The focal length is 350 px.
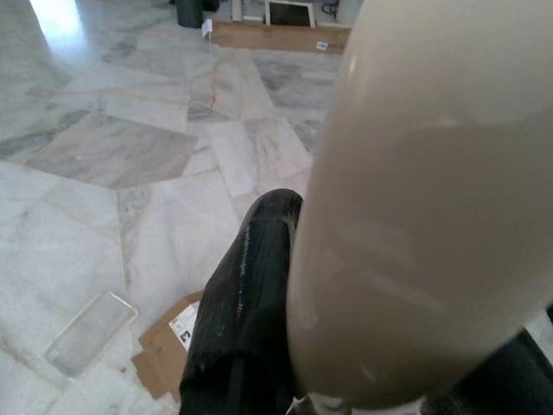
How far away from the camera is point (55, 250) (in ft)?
2.781

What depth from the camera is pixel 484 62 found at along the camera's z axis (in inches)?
2.04

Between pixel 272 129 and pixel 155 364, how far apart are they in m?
0.820

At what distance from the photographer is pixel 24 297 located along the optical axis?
2.517 ft

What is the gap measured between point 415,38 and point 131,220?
961mm

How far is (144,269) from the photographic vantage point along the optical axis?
32.97 inches

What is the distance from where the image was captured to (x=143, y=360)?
0.699 m

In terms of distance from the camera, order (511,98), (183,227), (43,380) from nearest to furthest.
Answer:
(511,98) < (43,380) < (183,227)

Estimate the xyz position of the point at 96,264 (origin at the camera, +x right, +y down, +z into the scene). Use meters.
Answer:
(-0.436, 0.144, 0.835)

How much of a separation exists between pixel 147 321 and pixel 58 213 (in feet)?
1.308

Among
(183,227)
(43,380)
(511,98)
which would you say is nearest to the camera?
(511,98)

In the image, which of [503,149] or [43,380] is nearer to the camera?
[503,149]

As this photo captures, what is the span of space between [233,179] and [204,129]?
25.4 cm

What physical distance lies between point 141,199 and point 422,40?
39.30 inches

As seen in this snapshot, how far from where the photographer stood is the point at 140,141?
111.5 centimetres

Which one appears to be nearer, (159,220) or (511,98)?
(511,98)

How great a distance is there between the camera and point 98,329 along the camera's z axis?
737 mm

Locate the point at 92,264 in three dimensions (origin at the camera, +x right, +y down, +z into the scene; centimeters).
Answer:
(-44.6, 14.4, 83.4)

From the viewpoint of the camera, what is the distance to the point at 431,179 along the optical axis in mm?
55

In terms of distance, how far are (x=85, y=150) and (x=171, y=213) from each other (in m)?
0.372

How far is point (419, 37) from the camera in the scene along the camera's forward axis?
5.3 centimetres

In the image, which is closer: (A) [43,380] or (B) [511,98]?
(B) [511,98]

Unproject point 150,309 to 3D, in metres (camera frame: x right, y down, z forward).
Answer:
(-0.284, 0.235, 0.776)
